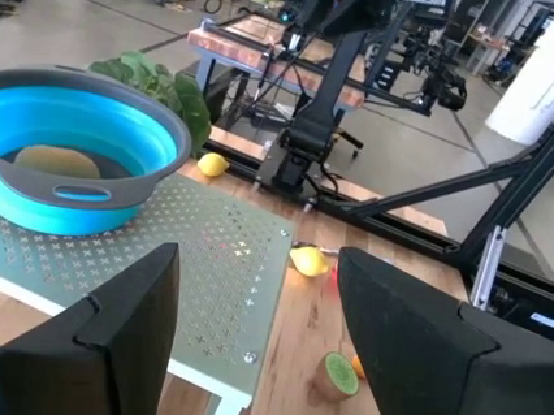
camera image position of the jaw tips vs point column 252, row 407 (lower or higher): higher
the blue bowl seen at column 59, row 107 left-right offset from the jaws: 17 cm to the left
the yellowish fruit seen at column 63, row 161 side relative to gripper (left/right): left
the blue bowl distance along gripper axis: 33 cm
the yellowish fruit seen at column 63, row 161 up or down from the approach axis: down
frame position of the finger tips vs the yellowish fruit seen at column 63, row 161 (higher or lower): lower
